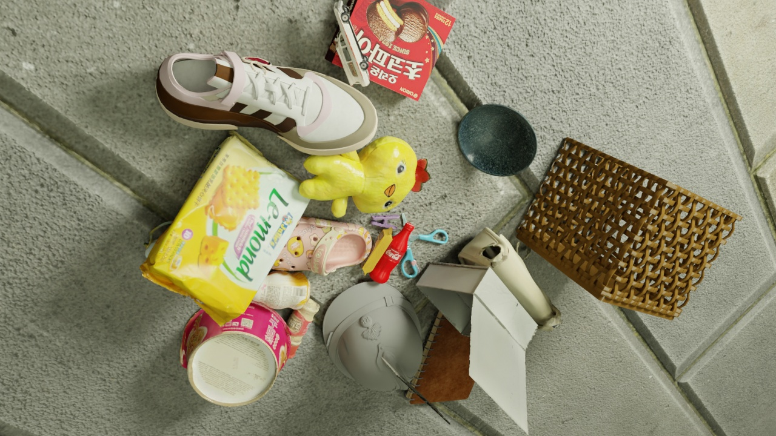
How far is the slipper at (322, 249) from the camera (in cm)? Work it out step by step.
Edge pixels: (285, 244), (370, 252)
Physical span across the view ≈ 13.7 cm
Apparent span = √((370 − 285)² + (252 − 244)²) = 85 px
Focal length ≈ 560 px
Distance from the camera = focal length × physical span / apparent span = 560 × 13.7 / 85 = 90.3 cm
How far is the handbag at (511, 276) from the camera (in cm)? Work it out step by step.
Edge pixels: (466, 244), (560, 321)
Physical span across the view ≈ 22.6 cm
Apparent span = √((560 − 466)² + (321 − 244)²) = 122 px
Distance from the camera = focal length × physical span / apparent span = 560 × 22.6 / 122 = 103.7 cm
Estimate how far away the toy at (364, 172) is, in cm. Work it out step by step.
Edge pixels: (300, 194), (426, 160)
Physical span across the view ≈ 20.1 cm
Apparent span = √((426 − 300)² + (194 − 160)²) = 131 px
Distance from the camera = focal length × physical span / apparent span = 560 × 20.1 / 131 = 85.9 cm
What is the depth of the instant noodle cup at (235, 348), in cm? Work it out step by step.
Edge pixels: (179, 354), (289, 354)
Physical span across the view ≈ 17.7 cm
Apparent span = 289 − 179 = 110 px
Distance from the camera = focal length × physical span / apparent span = 560 × 17.7 / 110 = 90.1 cm
